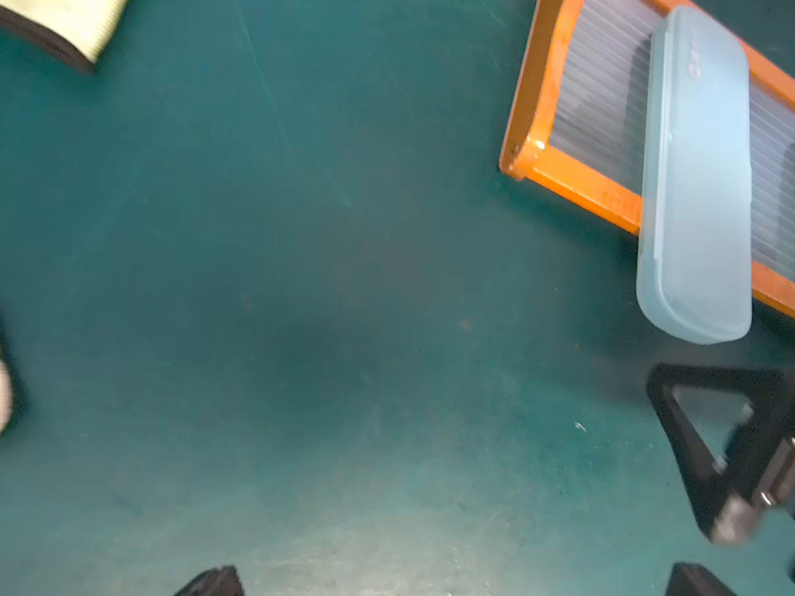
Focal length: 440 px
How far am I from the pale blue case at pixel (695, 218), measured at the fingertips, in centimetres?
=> 23 centimetres.
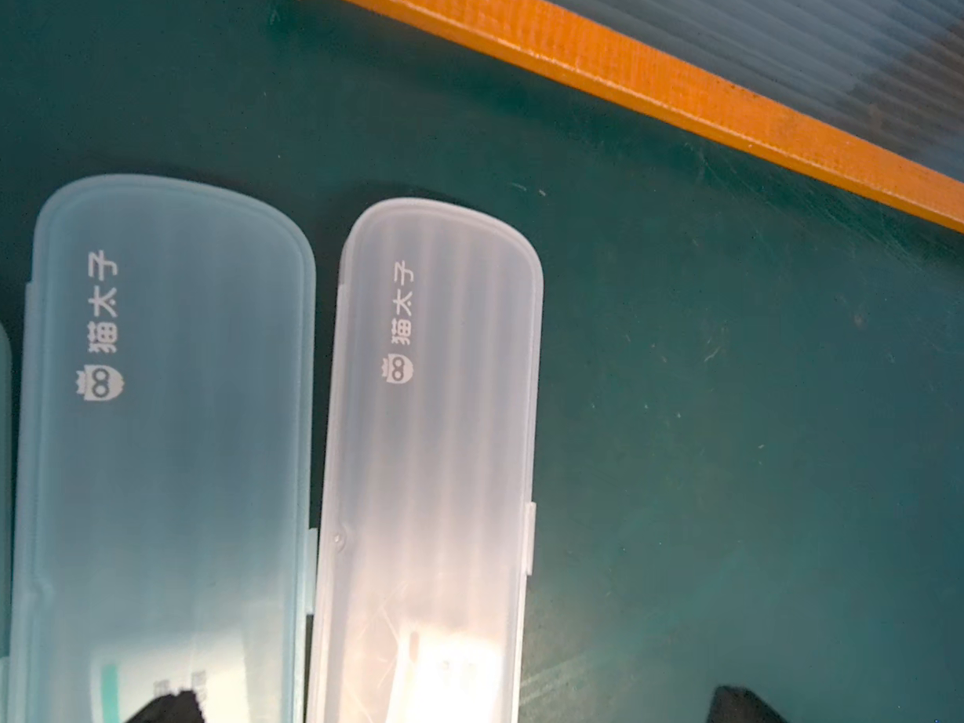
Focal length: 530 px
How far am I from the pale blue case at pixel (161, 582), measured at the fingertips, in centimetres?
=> 10 centimetres.
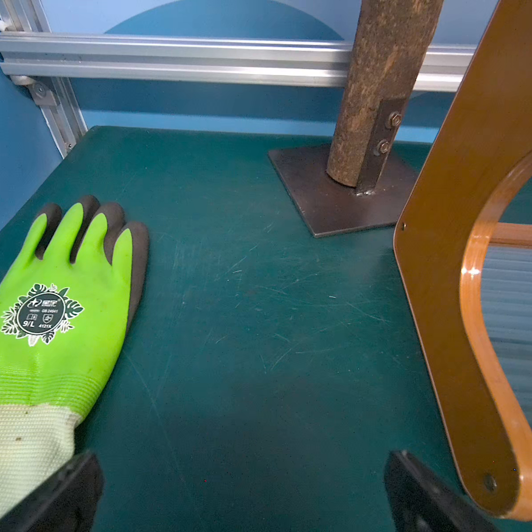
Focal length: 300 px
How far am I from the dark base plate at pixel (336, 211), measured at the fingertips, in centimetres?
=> 21 centimetres.
